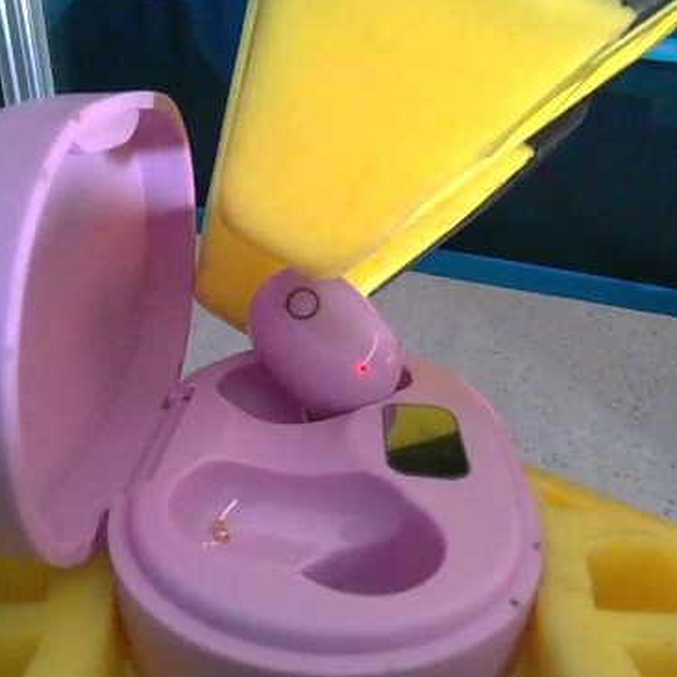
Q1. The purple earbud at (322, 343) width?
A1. 1.9 cm

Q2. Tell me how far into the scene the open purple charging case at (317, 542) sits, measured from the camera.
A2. 6.5 cm

